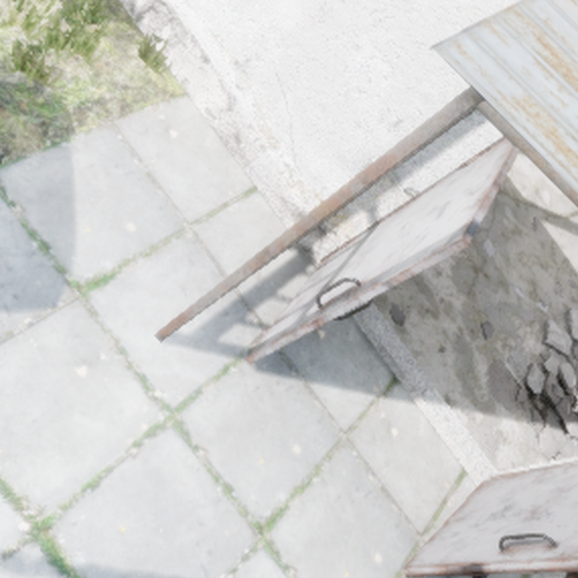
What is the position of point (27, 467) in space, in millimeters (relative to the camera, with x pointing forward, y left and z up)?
(3867, 1464, -993)

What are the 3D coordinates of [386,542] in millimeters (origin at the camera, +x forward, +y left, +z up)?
(4944, -747, -1871)

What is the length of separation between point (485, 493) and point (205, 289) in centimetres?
277

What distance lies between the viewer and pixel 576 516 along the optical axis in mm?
4085

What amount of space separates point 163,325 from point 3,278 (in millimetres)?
1053

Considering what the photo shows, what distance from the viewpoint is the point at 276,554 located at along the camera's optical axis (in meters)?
4.46

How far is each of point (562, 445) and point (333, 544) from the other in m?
2.80

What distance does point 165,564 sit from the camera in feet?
13.4

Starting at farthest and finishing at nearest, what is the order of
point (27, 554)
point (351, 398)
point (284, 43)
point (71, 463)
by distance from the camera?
point (351, 398) → point (284, 43) → point (71, 463) → point (27, 554)

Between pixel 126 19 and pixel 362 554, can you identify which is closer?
pixel 362 554

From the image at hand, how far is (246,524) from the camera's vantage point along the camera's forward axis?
442 cm

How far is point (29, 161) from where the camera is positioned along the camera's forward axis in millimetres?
4487

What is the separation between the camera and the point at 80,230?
4.51 metres

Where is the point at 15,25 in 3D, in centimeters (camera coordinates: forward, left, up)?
(476, 198, 194)

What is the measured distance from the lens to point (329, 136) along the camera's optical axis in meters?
4.70

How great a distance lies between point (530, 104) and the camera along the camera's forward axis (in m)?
2.22

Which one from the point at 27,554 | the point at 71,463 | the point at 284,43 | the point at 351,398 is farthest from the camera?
the point at 351,398

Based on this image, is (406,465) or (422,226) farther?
(406,465)

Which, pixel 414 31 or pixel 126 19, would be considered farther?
pixel 126 19

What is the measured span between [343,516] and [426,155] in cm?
266

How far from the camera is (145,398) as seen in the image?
435 centimetres

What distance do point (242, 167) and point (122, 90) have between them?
112 centimetres

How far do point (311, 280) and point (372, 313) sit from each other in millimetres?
731
